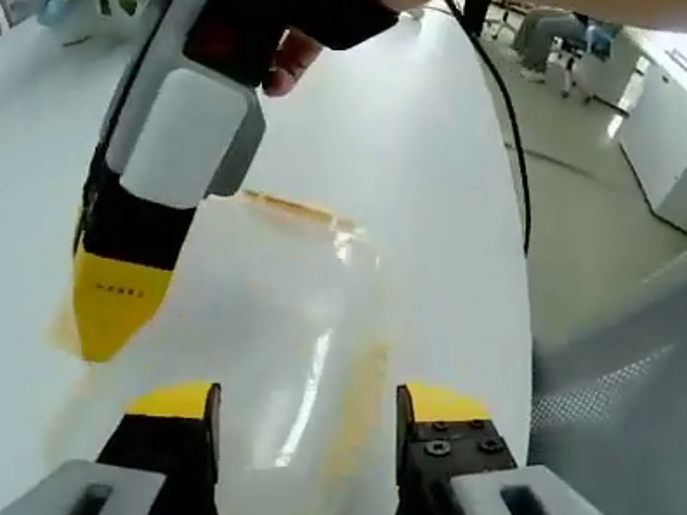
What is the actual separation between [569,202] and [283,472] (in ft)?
6.45

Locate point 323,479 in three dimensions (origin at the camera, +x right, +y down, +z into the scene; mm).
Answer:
(-8, 124, 177)

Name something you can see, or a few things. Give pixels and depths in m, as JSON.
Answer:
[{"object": "yellow latch", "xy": [66, 333], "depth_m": 0.194}]

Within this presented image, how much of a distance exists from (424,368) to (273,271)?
120 mm

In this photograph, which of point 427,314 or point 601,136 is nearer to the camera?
point 427,314

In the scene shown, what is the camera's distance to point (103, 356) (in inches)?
3.54

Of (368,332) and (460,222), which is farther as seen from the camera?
(460,222)

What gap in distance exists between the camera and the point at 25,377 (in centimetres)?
16.8

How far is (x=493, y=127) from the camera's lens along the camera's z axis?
15.84 inches

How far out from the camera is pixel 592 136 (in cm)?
211.4

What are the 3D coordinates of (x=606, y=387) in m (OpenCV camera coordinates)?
(0.178, 0.093, 0.190)

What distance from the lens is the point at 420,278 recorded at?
0.864ft

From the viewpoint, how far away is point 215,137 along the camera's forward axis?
0.232 feet

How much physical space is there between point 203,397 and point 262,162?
0.25 metres

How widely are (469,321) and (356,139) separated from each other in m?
0.20

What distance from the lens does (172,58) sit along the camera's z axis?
0.06 meters

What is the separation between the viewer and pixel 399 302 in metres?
0.25

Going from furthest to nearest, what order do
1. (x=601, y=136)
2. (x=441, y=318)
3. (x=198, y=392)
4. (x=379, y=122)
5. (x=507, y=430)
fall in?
(x=601, y=136), (x=379, y=122), (x=441, y=318), (x=507, y=430), (x=198, y=392)
